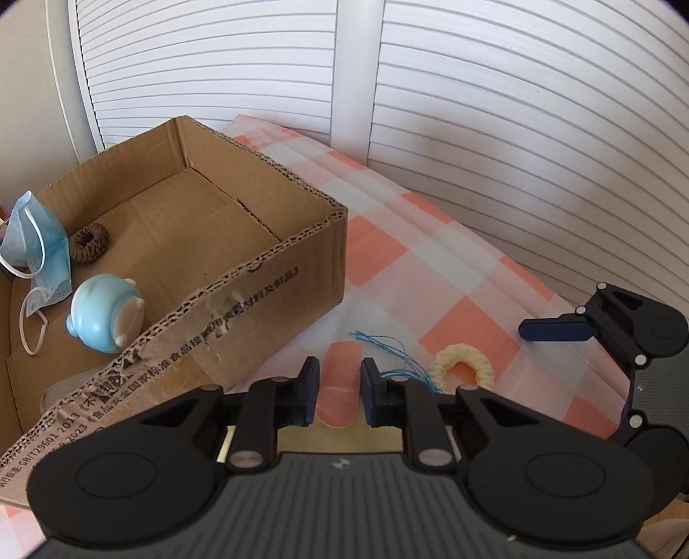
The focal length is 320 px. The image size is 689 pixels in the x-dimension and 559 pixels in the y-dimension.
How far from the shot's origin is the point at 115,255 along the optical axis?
0.216 meters

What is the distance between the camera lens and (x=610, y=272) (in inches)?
12.17

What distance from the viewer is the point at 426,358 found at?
0.617 feet

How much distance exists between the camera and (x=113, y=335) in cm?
13.9

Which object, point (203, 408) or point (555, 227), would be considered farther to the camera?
point (555, 227)

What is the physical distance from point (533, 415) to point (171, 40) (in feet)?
2.054

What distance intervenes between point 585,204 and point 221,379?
0.385m

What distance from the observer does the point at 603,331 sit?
0.472 ft

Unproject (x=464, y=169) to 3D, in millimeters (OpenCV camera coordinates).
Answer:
(139, -133, 325)

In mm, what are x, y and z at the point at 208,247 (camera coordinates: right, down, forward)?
(-96, -29, 218)

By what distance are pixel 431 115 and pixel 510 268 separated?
0.601 feet

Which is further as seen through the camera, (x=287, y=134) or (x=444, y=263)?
(x=287, y=134)

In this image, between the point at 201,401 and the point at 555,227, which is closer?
the point at 201,401

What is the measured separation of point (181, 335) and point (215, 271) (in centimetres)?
9.8

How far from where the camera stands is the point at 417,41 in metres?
0.243

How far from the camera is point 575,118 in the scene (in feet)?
0.725

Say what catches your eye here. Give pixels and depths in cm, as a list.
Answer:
- counter [452, 280]: 22.7 cm

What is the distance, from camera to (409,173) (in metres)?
0.361
